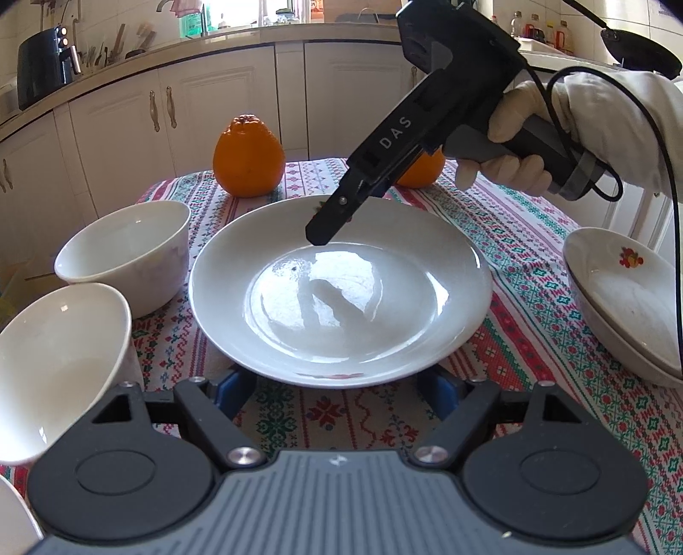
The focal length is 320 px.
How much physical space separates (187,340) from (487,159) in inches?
8.71

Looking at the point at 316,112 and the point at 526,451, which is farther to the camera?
the point at 316,112

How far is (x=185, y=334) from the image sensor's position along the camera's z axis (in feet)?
0.577

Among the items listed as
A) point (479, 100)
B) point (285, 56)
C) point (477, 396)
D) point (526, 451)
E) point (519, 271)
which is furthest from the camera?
point (285, 56)

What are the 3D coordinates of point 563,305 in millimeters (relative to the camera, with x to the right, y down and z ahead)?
(168, 13, 195)

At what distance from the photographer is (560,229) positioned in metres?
0.290

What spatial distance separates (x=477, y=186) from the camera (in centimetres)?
37.1

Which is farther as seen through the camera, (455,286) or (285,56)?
(285,56)

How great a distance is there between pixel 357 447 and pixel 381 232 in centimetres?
15.0

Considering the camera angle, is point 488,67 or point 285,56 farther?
point 285,56

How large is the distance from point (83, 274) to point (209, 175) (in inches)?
10.58

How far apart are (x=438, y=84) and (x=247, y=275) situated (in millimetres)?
159

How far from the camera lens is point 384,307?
0.182 m

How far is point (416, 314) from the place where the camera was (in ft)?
0.578

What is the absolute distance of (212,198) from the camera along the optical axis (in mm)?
334

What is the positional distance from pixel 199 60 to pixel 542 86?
930 millimetres

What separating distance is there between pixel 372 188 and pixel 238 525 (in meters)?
0.161

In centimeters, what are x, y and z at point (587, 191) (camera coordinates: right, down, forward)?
(17.6, -6.8, 16.8)

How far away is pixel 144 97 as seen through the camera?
710 mm

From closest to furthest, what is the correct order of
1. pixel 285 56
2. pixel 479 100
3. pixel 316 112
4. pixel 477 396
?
1. pixel 477 396
2. pixel 479 100
3. pixel 285 56
4. pixel 316 112

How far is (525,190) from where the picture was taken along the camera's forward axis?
18.4 centimetres

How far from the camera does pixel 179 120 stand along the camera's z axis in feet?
2.588

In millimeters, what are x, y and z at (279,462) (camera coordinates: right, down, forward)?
(-12, 35, 56)
